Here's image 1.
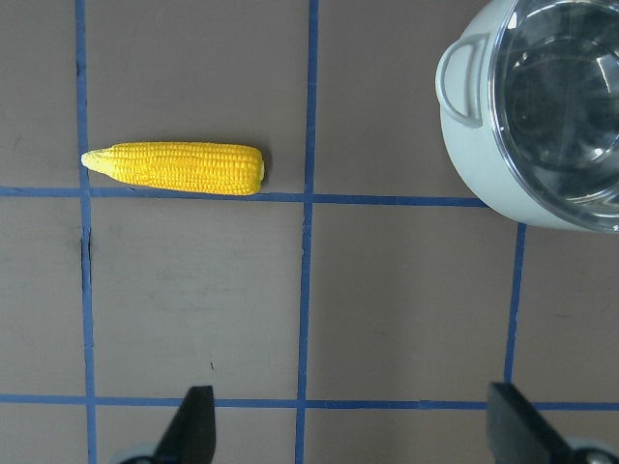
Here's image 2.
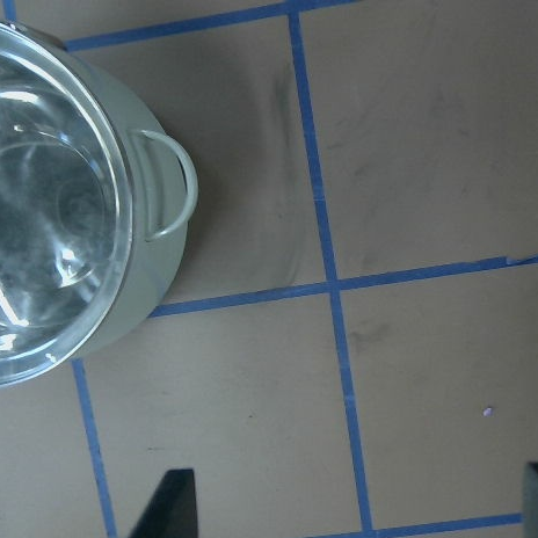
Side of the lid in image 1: right.
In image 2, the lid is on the left.
